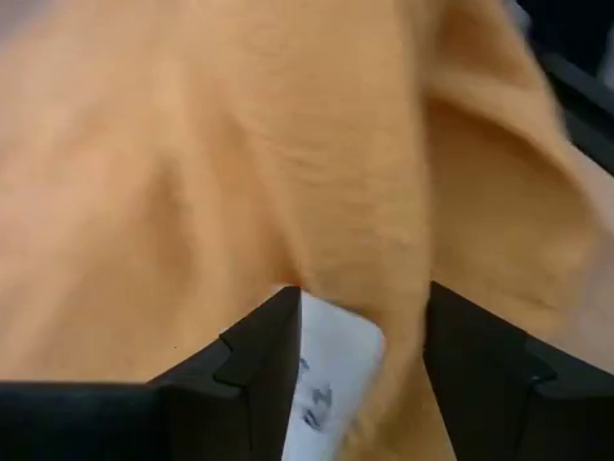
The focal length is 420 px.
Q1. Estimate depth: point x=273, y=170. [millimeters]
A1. 115 mm

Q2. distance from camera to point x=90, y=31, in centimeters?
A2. 28.2 cm

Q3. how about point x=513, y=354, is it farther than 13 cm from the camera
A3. no

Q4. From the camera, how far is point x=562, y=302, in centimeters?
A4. 10.8 cm

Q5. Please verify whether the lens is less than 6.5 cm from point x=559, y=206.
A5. no

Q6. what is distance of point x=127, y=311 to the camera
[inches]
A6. 6.9 in

